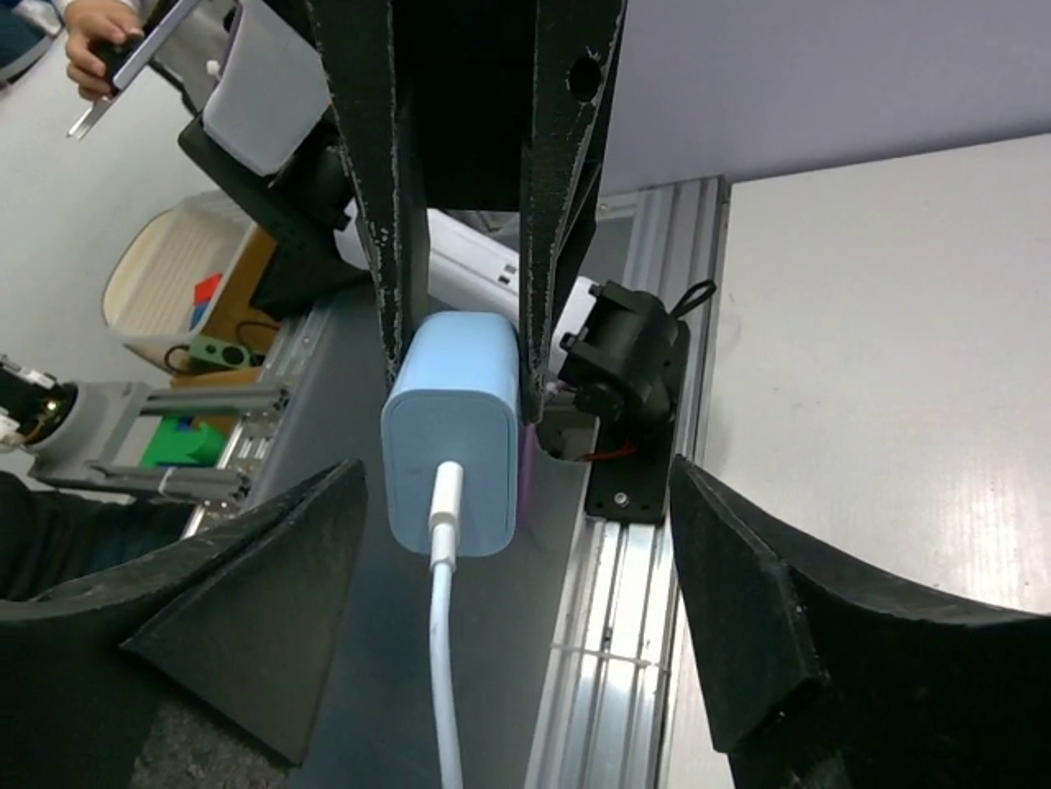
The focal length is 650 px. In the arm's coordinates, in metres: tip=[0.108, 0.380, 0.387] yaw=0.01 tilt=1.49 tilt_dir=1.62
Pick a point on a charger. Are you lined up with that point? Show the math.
Charger: pixel (455, 411)
Spot straight below the gripper: (515, 471)
Gap right in the picture ~ 0.001 m
Gap up in the picture ~ -0.001 m
Picture right, in the arm's axes = (cos(yaw), sin(yaw)) = (cos(0.01), sin(0.01)) = (1.000, 0.010)
Picture up, in the arm's axes = (-sin(yaw), cos(yaw)) = (-0.010, 1.000)
Move = gap right * picture right + gap up * picture up = 0.001 * (1.000, 0.010) + (-0.001) * (-0.010, 1.000) = (0.001, -0.001) m
Target = tip + move = (0.108, 0.380) + (0.001, -0.001) = (0.109, 0.379) m
Distance to move = sqrt(0.001**2 + (-0.001)**2) = 0.001 m
Lined up (within 0.02 m)? 0.001 < 0.02, so yes
